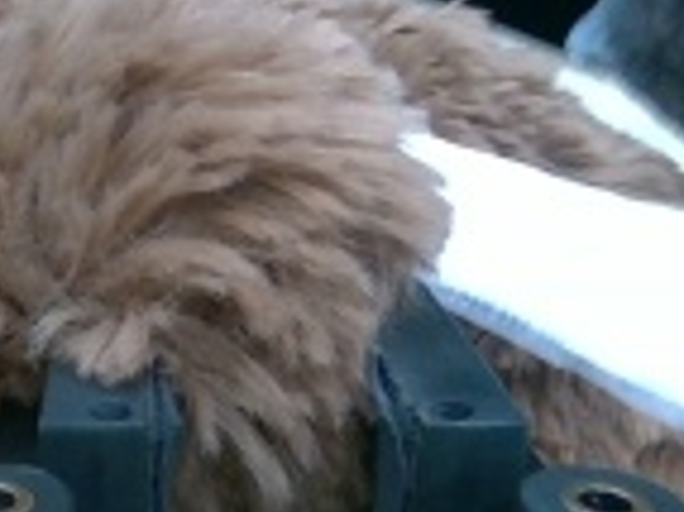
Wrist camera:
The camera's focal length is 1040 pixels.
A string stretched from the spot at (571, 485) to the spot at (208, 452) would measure 1.1 in.
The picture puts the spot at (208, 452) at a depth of 3.3 in.
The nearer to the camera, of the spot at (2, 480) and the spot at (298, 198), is the spot at (2, 480).
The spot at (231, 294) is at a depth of 3.4 in.
